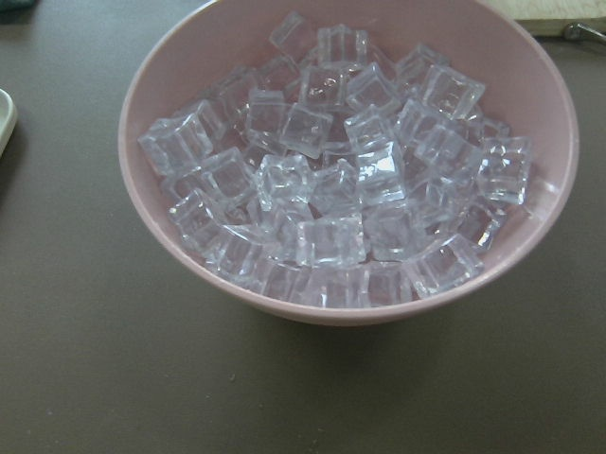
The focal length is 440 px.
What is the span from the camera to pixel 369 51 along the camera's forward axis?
0.274 metres

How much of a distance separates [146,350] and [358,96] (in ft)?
0.671

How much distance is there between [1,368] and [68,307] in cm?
5.2

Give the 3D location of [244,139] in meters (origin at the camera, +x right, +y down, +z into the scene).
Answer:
(-0.035, -0.054, 0.262)

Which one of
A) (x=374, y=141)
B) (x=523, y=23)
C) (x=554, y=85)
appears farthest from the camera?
(x=523, y=23)

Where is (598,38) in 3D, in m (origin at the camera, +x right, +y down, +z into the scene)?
(0.237, -0.154, 0.351)

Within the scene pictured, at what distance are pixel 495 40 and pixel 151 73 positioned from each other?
0.608 feet

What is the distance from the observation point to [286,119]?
0.267 metres

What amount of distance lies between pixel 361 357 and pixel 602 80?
290 millimetres

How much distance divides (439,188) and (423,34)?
0.101 meters

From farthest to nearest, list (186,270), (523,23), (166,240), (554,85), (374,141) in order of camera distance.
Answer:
(523,23)
(186,270)
(374,141)
(554,85)
(166,240)

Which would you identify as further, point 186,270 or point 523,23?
point 523,23

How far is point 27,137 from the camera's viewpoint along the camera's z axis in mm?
365

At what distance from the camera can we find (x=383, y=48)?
0.903 feet

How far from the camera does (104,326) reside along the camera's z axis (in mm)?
283

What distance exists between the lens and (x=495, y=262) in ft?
0.638

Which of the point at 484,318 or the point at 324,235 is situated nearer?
the point at 324,235

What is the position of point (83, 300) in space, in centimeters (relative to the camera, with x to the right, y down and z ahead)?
(-14.6, 4.7, 29.3)

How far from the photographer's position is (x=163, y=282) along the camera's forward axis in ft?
0.966

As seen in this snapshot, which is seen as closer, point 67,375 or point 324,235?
point 324,235

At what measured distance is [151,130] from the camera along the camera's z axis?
222 millimetres

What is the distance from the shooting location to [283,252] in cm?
22.4

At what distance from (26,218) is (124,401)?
16.3 centimetres
